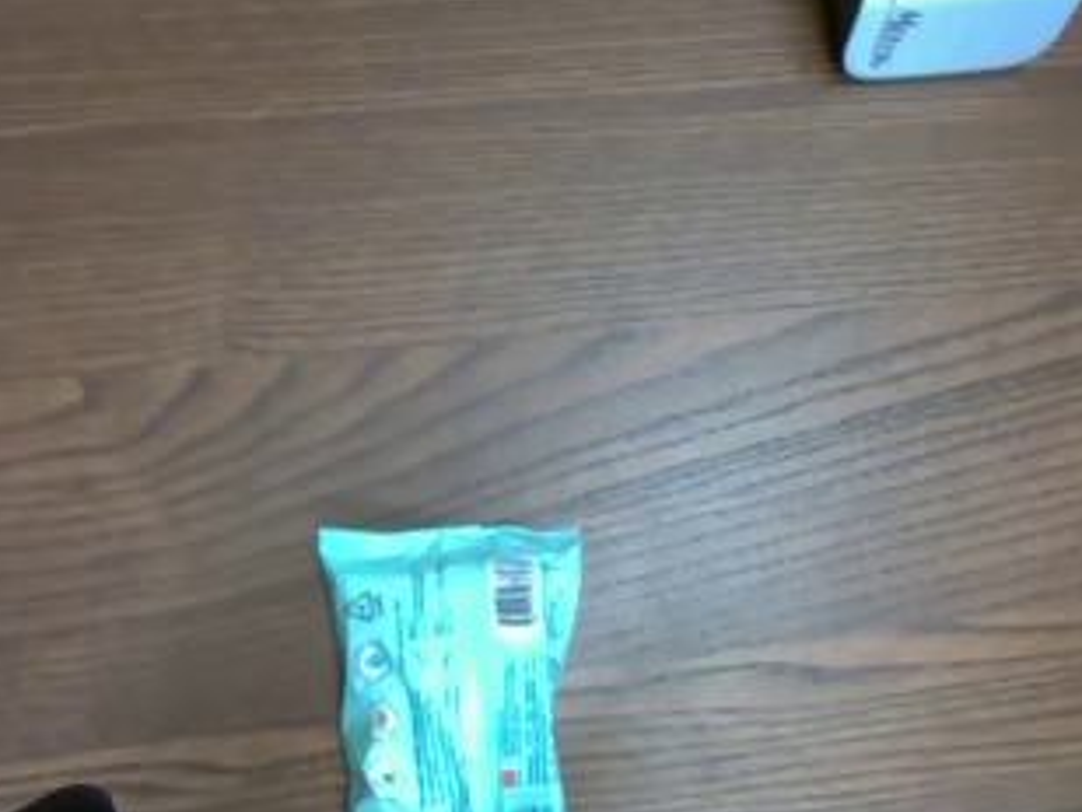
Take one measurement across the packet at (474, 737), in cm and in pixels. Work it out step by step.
True span ≈ 6.5 cm
Edge pixels: (344, 743), (551, 735)
Span in pixels = √((551 − 344)² + (743 − 735)²) = 207 px
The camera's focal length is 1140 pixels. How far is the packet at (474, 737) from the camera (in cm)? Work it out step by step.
Depth = focal length × true span ÷ span in pixels = 1140 × 6.5 ÷ 207 = 35.8 cm
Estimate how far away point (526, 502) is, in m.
0.395
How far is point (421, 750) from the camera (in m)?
0.353
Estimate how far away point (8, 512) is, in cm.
36.5
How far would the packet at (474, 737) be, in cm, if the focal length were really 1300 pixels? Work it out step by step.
Depth = focal length × true span ÷ span in pixels = 1300 × 6.5 ÷ 207 = 40.8 cm
